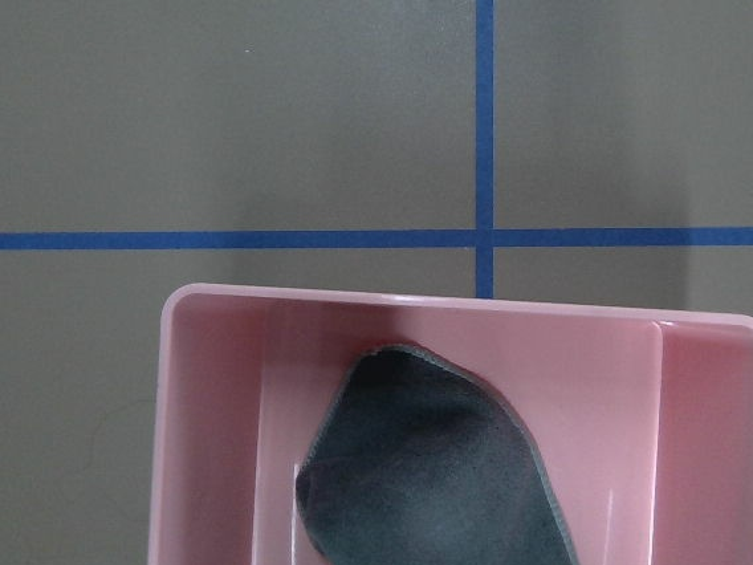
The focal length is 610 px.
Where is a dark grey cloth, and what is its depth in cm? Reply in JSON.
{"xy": [426, 468], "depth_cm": 30.8}
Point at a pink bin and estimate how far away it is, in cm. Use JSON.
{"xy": [211, 440], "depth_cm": 29.6}
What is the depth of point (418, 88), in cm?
35.0
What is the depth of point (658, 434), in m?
0.337
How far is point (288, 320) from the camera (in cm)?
35.0
